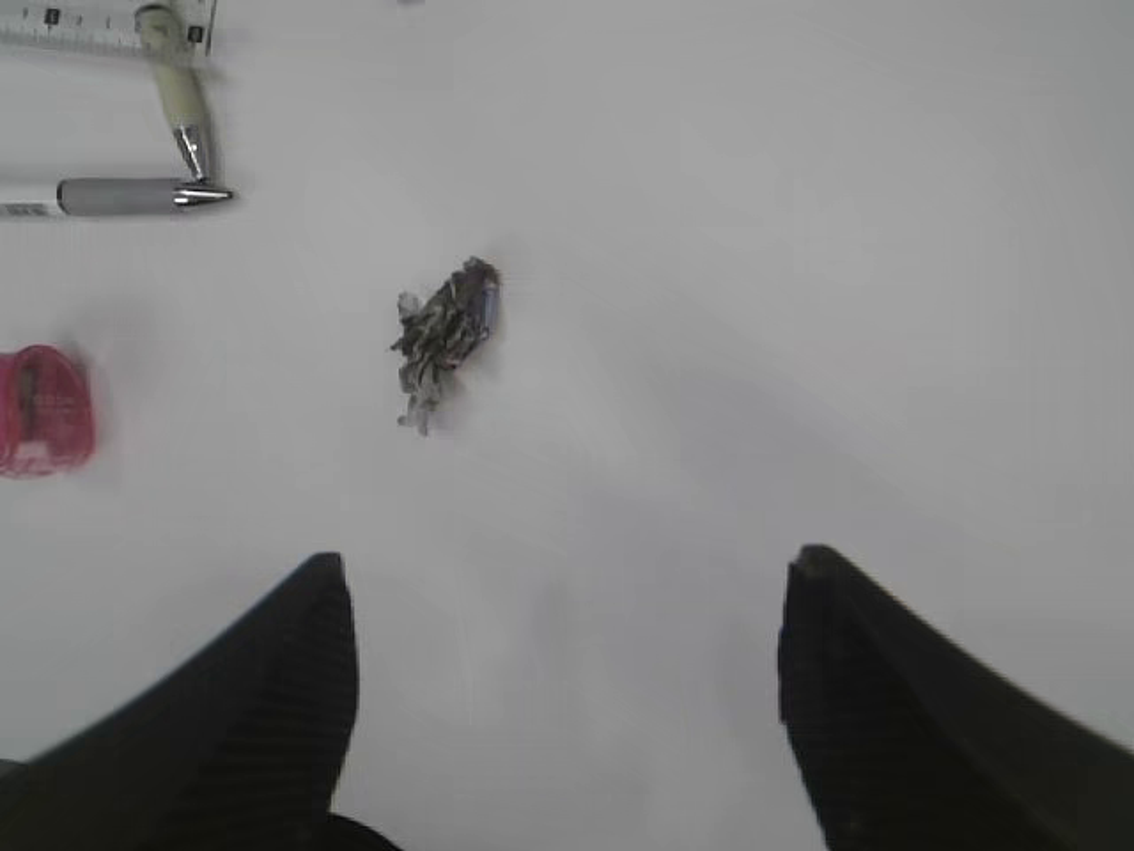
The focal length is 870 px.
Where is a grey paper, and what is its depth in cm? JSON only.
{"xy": [442, 339], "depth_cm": 26.4}
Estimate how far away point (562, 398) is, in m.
0.274
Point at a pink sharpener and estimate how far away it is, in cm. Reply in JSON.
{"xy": [45, 410], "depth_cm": 27.4}
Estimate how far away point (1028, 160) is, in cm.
25.4
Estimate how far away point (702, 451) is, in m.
0.268
